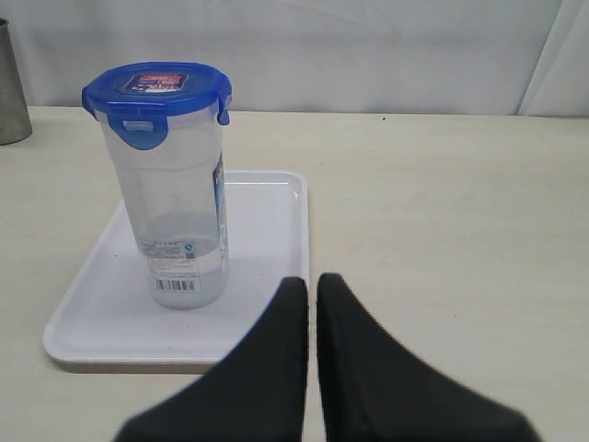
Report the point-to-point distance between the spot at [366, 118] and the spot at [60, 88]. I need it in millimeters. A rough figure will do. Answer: Straight line: 469 millimetres.
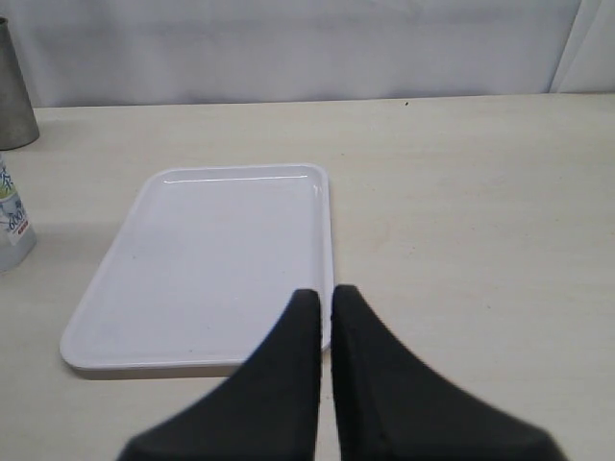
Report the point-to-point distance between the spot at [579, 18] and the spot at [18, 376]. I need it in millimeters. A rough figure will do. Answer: Straight line: 757 millimetres.
